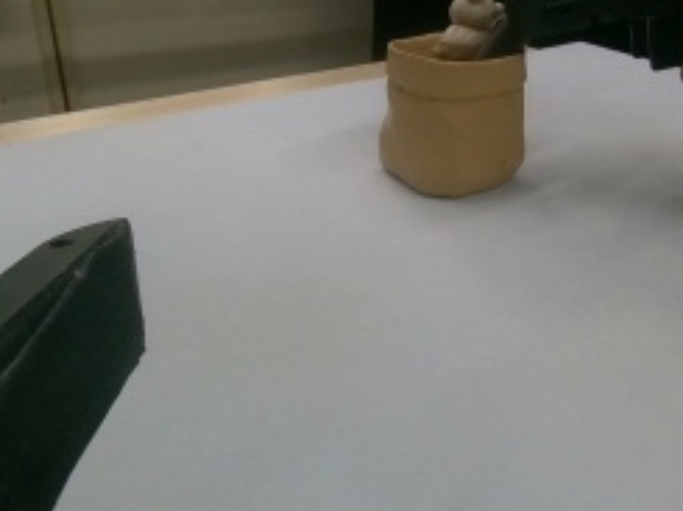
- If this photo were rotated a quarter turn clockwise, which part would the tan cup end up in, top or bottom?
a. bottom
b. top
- a
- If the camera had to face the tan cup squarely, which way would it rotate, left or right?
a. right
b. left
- a
